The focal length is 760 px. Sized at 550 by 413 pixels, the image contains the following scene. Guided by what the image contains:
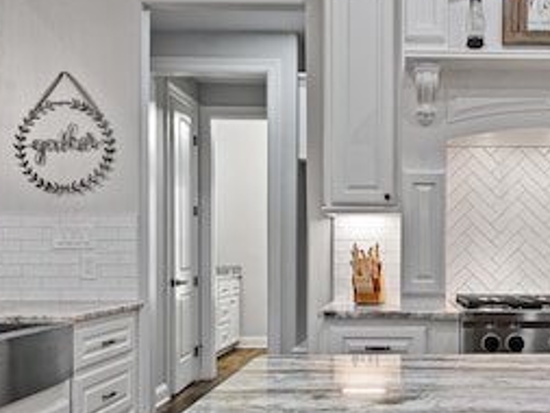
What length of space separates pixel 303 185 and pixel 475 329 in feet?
11.8

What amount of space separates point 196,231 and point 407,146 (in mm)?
3241

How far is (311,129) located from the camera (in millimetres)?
4009

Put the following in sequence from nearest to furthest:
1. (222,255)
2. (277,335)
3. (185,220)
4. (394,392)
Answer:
(394,392), (277,335), (185,220), (222,255)

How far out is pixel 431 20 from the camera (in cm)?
342

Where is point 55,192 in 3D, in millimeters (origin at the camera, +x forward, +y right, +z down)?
(4183, -1090, -61)

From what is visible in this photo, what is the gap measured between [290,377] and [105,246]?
2.75m

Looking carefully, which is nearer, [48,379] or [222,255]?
[48,379]

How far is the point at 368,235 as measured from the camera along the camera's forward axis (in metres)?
3.88

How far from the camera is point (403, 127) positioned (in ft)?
11.7

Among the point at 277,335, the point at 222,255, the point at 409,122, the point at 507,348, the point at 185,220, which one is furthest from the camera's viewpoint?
the point at 222,255

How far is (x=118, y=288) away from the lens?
4.08 meters

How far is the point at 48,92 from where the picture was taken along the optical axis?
4.19 m

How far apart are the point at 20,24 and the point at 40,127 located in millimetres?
524

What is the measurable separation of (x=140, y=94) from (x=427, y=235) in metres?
1.67

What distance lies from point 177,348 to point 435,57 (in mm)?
3517

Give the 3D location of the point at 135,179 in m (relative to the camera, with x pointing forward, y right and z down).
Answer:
(4.11, -0.69, -0.13)

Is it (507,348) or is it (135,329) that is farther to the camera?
(135,329)

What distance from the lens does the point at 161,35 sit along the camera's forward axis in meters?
5.68

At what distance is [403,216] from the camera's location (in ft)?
11.6

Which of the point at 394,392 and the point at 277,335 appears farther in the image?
the point at 277,335

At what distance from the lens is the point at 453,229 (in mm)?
3828

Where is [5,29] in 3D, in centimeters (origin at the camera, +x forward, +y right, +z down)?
(425, -132, -88)
